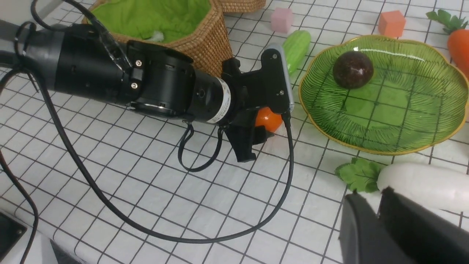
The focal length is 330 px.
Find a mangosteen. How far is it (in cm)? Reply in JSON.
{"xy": [352, 70], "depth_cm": 54.0}
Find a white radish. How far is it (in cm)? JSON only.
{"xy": [434, 185], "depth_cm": 41.5}
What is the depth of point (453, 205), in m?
0.41
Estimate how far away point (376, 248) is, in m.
0.08
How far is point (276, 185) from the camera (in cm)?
50.2
